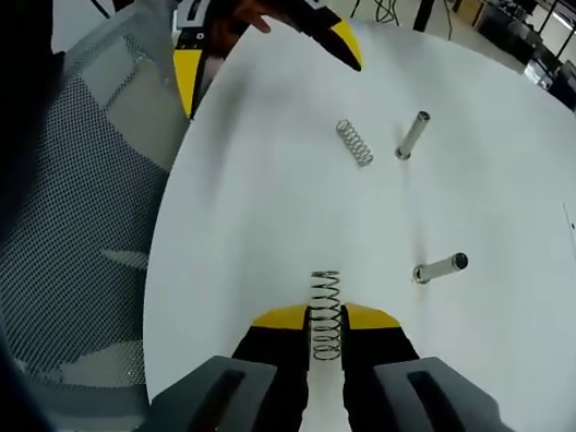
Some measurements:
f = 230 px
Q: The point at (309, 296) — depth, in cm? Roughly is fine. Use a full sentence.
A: From where the picture was taken, the point at (309, 296) is about 16 cm away.
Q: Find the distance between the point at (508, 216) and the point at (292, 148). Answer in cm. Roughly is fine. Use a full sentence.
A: Measured point to point, the point at (508, 216) and the point at (292, 148) are 26 cm apart.
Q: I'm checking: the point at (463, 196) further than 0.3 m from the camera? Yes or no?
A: No
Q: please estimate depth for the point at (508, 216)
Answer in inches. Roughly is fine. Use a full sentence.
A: Along the camera's viewing axis, the point at (508, 216) is 7 in out.
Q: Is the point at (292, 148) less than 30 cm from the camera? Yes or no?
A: Yes
